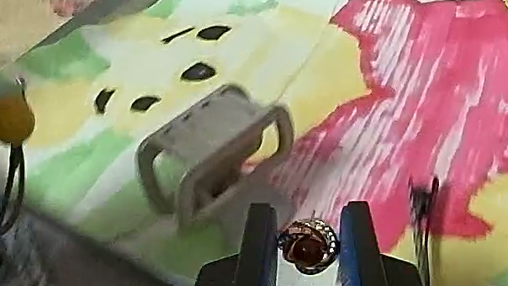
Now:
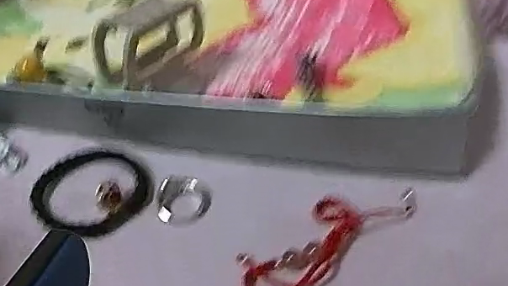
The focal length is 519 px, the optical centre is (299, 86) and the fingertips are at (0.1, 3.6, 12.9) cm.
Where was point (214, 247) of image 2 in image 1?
out of view
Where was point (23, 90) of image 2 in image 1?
[59, 220]
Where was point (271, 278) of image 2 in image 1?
out of view
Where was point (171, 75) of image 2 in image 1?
[250, 201]
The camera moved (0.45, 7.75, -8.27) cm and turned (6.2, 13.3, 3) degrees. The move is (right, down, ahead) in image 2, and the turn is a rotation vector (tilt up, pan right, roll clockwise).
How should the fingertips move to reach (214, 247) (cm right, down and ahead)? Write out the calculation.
In image 1: out of view, so can't triangulate
Estimated depth ≈ 19.2 cm
Right of the camera ≈ -3.3 cm
Down from the camera ≈ 6.2 cm
From the fingertips = (right, down, depth) - fingertips = (-3.3, 6.2, 19.2) - (0.1, 3.6, 12.9) = (-3.4, 2.6, 6.3) cm
Between the fingers? no
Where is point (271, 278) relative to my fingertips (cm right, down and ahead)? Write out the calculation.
In image 1: out of view, so can't triangulate
Estimated depth ≈ 17.8 cm
Right of the camera ≈ -1.0 cm
Down from the camera ≈ 6.9 cm
From the fingertips = (right, down, depth) - fingertips = (-1.0, 6.9, 17.8) - (0.1, 3.6, 12.9) = (-1.1, 3.3, 4.9) cm
Between the fingers? no
